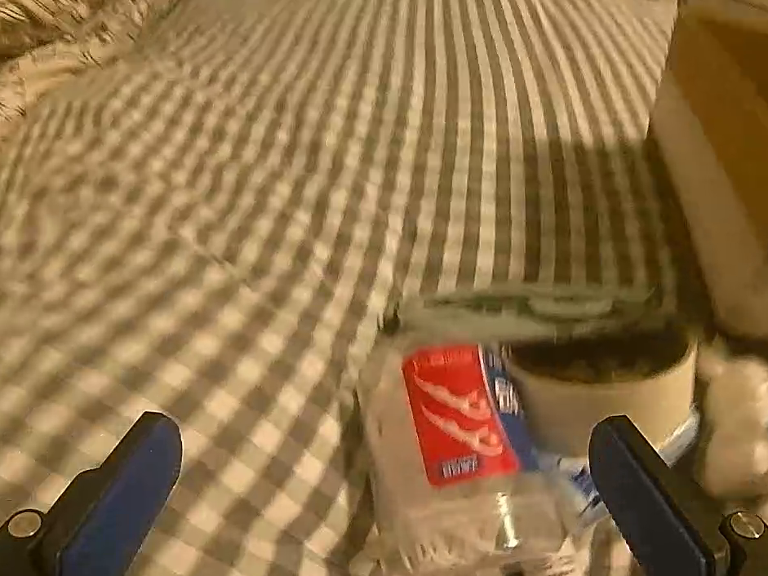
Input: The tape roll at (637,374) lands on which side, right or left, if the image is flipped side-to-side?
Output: Left
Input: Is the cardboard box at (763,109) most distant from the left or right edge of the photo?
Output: Left
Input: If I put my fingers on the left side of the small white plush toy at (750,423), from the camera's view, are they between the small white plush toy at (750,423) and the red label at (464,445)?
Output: Yes
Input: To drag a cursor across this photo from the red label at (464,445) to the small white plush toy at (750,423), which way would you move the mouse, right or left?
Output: Right
